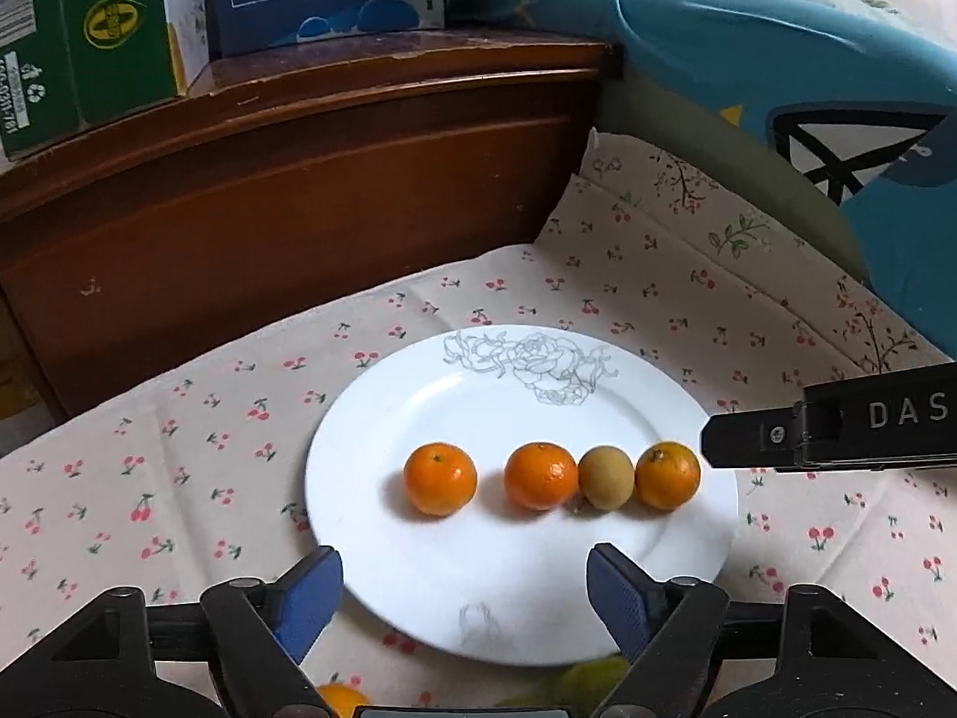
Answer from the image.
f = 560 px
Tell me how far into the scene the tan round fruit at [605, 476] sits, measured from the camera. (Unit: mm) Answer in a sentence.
The distance from the camera to the tan round fruit at [605, 476] is 238 millimetres.

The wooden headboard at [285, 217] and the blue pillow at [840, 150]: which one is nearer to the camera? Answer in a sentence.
Looking at the wooden headboard at [285, 217] and the blue pillow at [840, 150], what sits nearer the lens is the blue pillow.

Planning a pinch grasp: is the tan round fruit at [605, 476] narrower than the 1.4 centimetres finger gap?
no

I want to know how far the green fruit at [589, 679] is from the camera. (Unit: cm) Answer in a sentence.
Looking through the camera, the green fruit at [589, 679] is about 17 centimetres away.

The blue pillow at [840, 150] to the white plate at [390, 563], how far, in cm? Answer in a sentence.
Measured point to point, the blue pillow at [840, 150] and the white plate at [390, 563] are 31 centimetres apart.

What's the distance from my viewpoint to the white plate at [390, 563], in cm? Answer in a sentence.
In this image, the depth of the white plate at [390, 563] is roughly 22 centimetres.

